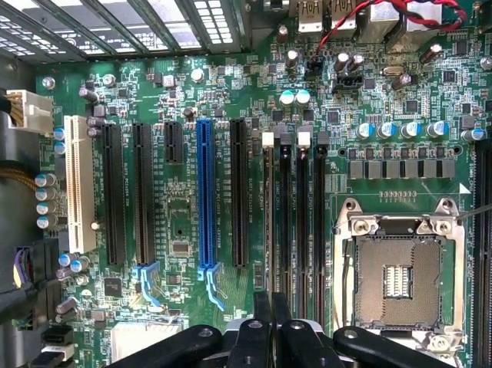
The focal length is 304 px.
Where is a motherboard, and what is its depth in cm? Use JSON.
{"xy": [184, 222], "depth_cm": 19.7}
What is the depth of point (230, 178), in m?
0.191
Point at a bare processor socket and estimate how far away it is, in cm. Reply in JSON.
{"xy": [396, 279], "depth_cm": 18.4}
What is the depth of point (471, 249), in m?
0.180
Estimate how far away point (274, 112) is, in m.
0.188
